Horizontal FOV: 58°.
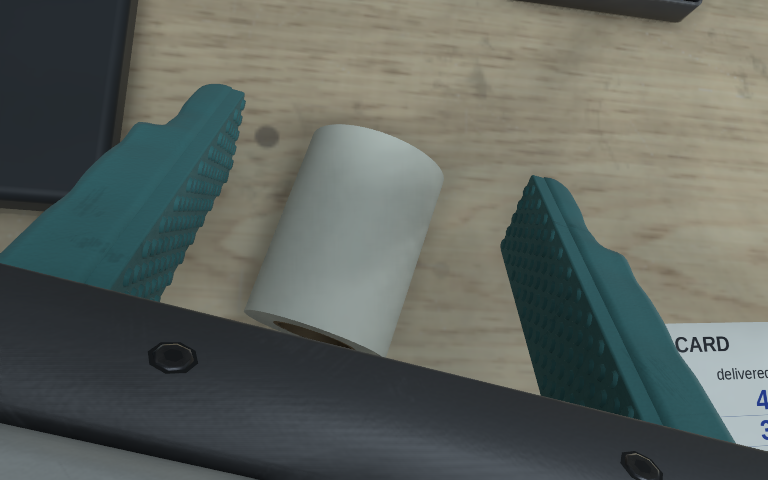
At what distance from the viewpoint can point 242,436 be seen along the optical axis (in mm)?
62

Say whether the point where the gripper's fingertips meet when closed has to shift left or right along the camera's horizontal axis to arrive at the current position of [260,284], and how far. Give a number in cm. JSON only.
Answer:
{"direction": "left", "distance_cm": 3.7}

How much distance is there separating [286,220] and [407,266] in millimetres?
41

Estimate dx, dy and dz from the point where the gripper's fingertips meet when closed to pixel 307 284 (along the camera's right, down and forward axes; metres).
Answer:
(-0.021, 0.031, 0.016)

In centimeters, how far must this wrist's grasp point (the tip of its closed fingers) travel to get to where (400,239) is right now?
3.3

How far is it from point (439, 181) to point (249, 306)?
0.242 ft

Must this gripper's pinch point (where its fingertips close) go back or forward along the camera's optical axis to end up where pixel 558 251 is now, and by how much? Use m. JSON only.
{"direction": "back", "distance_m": 0.036}

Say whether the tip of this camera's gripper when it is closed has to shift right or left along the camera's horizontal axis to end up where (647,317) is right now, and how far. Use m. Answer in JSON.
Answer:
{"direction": "right", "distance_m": 0.050}

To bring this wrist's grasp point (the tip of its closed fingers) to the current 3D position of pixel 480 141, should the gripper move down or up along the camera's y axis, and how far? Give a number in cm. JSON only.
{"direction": "up", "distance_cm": 2.1}

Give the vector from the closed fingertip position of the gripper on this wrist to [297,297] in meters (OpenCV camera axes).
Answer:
(-0.024, 0.034, 0.015)

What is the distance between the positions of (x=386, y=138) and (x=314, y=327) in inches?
2.46

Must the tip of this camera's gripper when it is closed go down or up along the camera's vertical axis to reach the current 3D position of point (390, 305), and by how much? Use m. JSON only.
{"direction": "down", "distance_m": 0.038}

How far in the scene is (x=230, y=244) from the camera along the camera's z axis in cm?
24.5

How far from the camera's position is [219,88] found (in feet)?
0.554

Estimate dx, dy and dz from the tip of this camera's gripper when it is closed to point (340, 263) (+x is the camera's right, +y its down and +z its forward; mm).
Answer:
(-12, 25, 18)

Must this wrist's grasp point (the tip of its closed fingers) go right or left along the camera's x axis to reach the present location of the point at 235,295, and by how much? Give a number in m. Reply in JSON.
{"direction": "left", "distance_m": 0.051}

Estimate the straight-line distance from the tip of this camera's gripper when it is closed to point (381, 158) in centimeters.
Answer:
2.8

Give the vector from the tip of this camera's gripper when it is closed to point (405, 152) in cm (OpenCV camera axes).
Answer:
(0.8, -1.0, 3.0)

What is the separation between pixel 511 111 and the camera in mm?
278

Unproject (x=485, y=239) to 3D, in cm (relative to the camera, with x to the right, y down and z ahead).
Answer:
(3.9, 0.0, 26.3)
